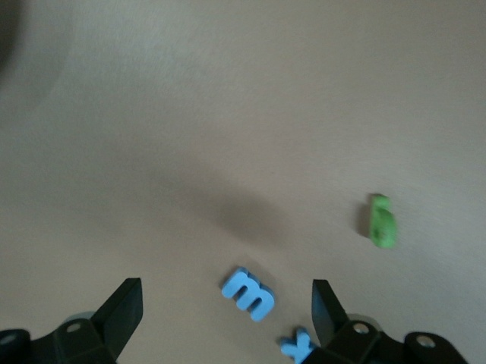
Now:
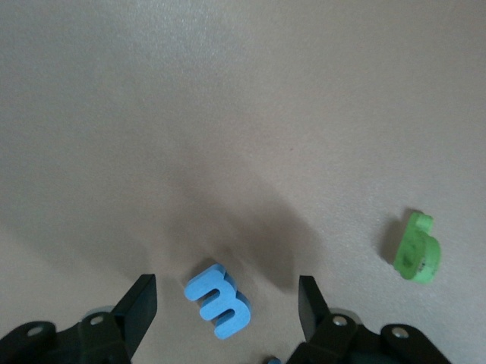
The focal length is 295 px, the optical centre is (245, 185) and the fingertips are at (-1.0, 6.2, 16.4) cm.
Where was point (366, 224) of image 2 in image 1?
[341, 212]
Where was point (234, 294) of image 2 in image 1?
[258, 286]
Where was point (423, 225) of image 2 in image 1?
[382, 204]
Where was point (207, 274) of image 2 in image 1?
[235, 276]
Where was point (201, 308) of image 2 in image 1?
[237, 301]
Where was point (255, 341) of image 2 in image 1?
[283, 317]
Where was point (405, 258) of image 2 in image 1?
[375, 232]
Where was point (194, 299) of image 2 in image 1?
[230, 297]
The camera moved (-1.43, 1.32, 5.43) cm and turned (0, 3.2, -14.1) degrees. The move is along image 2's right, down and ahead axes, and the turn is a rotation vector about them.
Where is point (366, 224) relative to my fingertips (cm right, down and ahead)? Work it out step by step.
In image 1: (341, 212)
Lens distortion: small
Without the rotation = (341, 212) rotated by (0, -3.2, 14.1) degrees = (314, 232)
Disparity in x = 314 - 366 = -52 px
Pixels from centre = 314 - 245 = 69 px
Depth = (focal length × move right - pixels from centre × move ahead) / disparity = (295 × (-1.43) - 69 × 5.43) / (-52) = (-421.85 - 374.67) / (-52) = -796.52 / (-52) = 15.3 cm
Right of the camera = (x - centre x) × depth / focal length = (366 - 245) × 15.3 / 295 = 6.3 cm
Down from the camera = (y - centre y) × depth / focal length = (224 - 185) × 15.3 / 295 = 2.0 cm
From the fingertips = (right, down, depth) - fingertips = (6.3, 2.0, 15.3) - (-1.0, 6.2, 16.4) = (7.3, -4.2, -1.1) cm
Is that point where the fingertips would close? no
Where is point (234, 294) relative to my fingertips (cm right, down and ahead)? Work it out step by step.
In image 1: (258, 286)
Lens distortion: small
Without the rotation = (258, 286) rotated by (0, -3.2, 14.1) degrees = (217, 284)
Disparity in x = 217 - 234 = -17 px
Pixels from centre = 217 - 245 = -28 px
Depth = (focal length × move right - pixels from centre × move ahead) / disparity = (295 × (-1.43) - (-28) × 5.43) / (-17) = (-421.85 - (-152.04)) / (-17) = -269.81 / (-17) = 15.9 cm
Right of the camera = (x - centre x) × depth / focal length = (234 - 245) × 15.9 / 295 = -0.6 cm
Down from the camera = (y - centre y) × depth / focal length = (294 - 185) × 15.9 / 295 = 5.9 cm
From the fingertips = (right, down, depth) - fingertips = (-0.6, 5.9, 15.9) - (-1.0, 6.2, 16.4) = (0.4, -0.3, -0.5) cm
Is that point where the fingertips would close? yes
